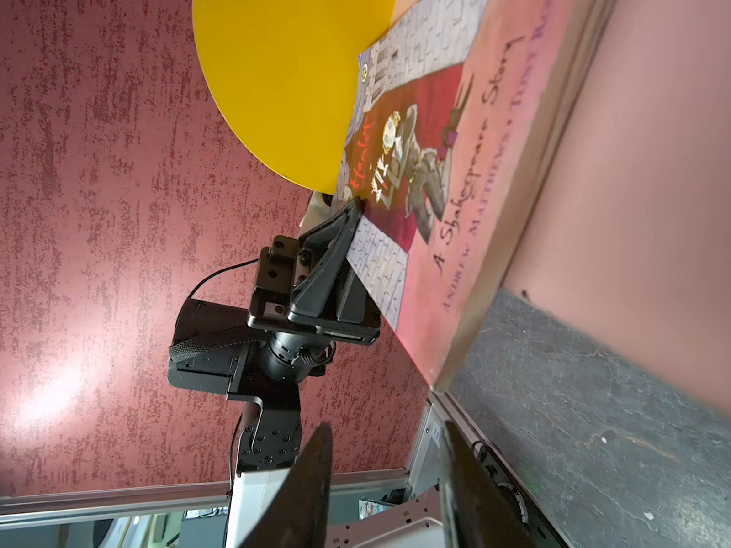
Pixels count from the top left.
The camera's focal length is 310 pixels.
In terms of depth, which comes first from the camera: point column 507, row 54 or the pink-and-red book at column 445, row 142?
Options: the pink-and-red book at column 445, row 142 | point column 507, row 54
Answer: point column 507, row 54
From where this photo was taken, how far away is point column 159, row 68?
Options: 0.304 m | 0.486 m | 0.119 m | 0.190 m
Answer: 0.486 m
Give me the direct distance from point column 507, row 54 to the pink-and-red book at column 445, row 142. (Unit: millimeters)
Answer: 30 mm.
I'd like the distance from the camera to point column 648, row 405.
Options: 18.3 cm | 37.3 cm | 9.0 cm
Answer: 37.3 cm
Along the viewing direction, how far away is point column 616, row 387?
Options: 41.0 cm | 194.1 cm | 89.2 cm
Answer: 41.0 cm
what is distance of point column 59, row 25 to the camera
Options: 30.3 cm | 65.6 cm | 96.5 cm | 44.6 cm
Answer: 44.6 cm
